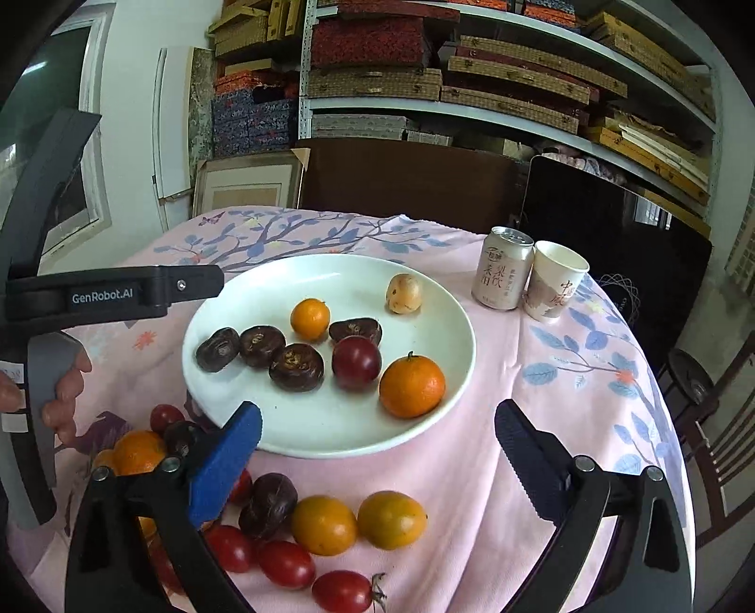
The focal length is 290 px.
Given the big tangerine and the small orange, the farther one from the lens is the small orange.
Given the pink drink can and the dark red plum, the farther one from the lens is the pink drink can.
Given the dark passion fruit located at (268, 505) and the paper cup, the farther one from the lens is the paper cup.
Given the pale yellow fruit located at (403, 294) and the pink tablecloth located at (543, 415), the farther one from the lens is the pale yellow fruit.
